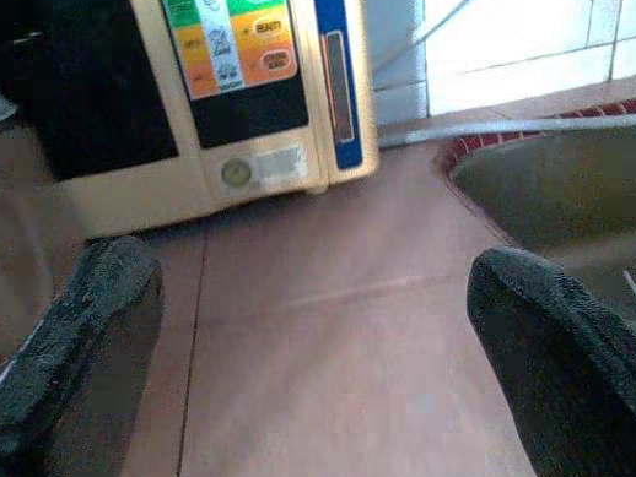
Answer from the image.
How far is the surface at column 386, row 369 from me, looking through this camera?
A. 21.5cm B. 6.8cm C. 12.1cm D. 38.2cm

A

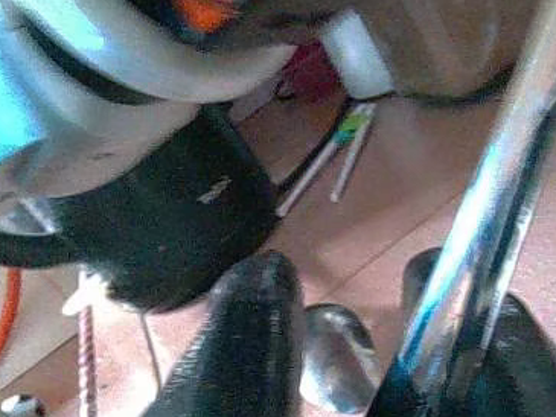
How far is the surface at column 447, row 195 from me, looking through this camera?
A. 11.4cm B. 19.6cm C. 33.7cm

C

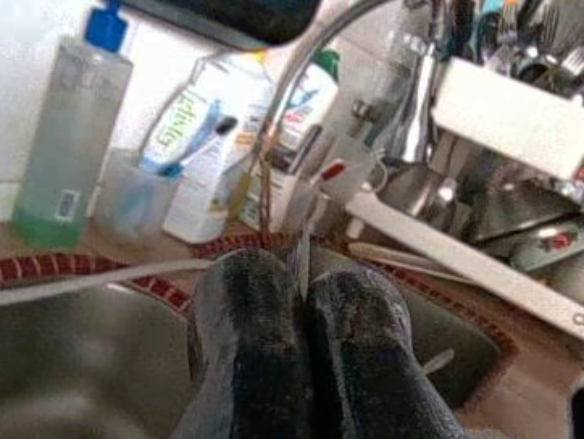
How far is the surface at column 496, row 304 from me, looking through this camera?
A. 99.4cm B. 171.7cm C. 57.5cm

A

